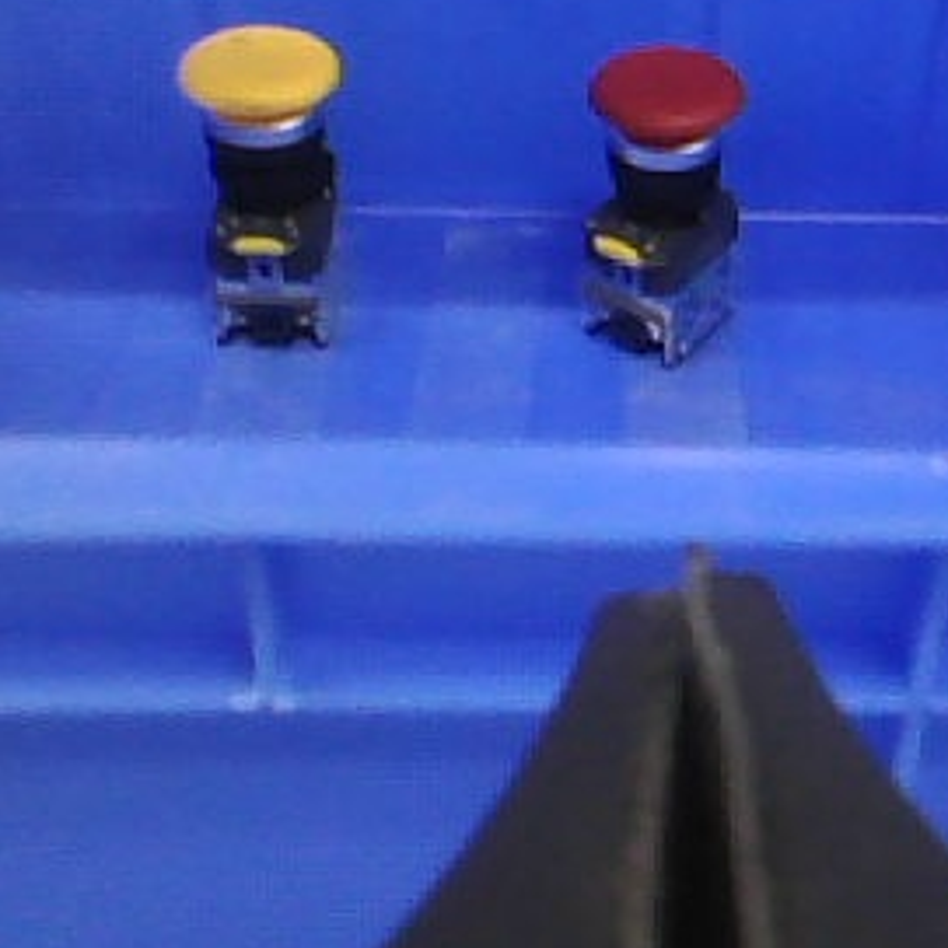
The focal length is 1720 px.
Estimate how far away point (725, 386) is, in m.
0.453
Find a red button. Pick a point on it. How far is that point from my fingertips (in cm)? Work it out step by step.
Where the fingertips would meet: at (698, 716), depth: about 11.7 cm
Red button: at (669, 92), depth: about 42.3 cm
Forward = object depth - fingertip depth = 42.3 - 11.7 = 30.6 cm
Right of the fingertips: about 0.1 cm
Down from the fingertips: about -6.9 cm
Straight-line distance = sqrt(forward^2 + right^2 + down^2) = sqrt(30.6^2 + 0.1^2 + (-6.9)^2) = 31.4 cm
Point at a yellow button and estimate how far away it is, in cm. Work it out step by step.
Pixel: (257, 75)
Edge pixels: (180, 75), (341, 75)
Size in pixels = 341 - 180 = 161 px
True size: about 3.8 cm
Distance from the camera = focal length * true size / size in pixels = 1720 * 3.8 / 161 = 40.6 cm
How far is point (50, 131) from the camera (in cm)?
48.9
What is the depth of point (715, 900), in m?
0.089
